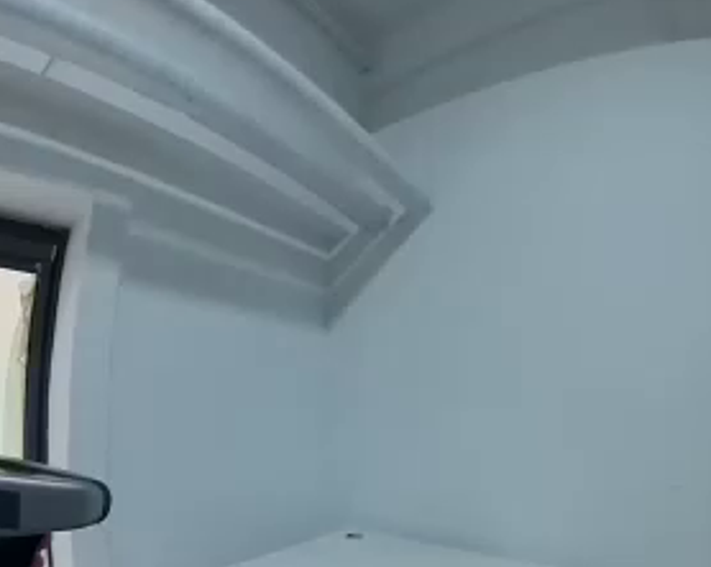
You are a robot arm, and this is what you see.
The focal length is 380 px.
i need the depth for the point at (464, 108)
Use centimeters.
163.6 centimeters
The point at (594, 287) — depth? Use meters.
1.127 meters
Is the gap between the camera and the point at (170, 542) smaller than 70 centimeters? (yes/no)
no
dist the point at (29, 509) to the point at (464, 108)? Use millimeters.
1832 millimeters
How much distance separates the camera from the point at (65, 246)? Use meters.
1.151 meters
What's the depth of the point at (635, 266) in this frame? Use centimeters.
107.2 centimeters
